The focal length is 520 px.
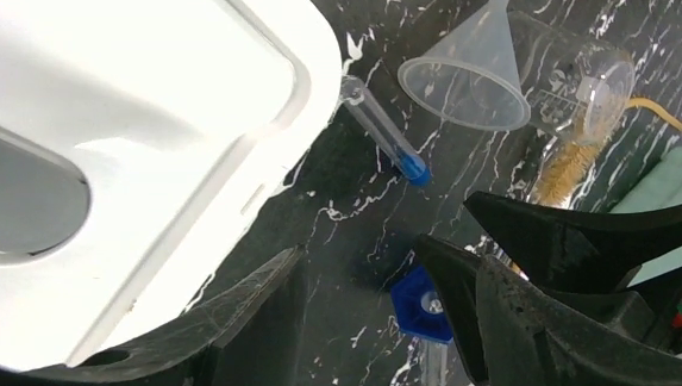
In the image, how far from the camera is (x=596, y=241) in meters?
0.234

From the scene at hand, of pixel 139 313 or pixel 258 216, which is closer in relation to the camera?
pixel 139 313

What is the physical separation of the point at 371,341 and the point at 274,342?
0.242 meters

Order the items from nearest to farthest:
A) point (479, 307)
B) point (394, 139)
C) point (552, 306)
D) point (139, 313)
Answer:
point (552, 306)
point (479, 307)
point (139, 313)
point (394, 139)

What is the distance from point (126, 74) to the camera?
0.535 feet

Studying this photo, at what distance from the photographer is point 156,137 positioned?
178 mm

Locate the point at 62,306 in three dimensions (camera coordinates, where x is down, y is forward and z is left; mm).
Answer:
(39, 184, 94)

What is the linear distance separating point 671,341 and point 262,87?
0.175 m

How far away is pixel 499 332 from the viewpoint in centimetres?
11.5

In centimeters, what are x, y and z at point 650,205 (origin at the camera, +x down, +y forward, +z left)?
(1.3, 49.4, -31.7)

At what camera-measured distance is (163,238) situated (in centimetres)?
19.6

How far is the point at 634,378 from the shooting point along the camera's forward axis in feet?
0.194

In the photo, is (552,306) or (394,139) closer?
(552,306)

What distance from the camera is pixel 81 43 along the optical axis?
0.152 m

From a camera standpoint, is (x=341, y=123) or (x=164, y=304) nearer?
(x=164, y=304)

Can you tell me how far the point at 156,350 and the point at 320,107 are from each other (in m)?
0.147

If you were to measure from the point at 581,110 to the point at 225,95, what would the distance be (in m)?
0.163

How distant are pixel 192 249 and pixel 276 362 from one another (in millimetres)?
102

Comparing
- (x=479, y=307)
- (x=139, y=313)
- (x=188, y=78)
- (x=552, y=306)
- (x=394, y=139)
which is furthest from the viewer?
(x=394, y=139)

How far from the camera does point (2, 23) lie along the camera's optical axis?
13.9 centimetres

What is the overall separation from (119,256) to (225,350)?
0.120 meters

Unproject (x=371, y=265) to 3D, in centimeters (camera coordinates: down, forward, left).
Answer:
(4.2, 30.3, -1.9)

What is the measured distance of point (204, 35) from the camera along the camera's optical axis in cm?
17.3
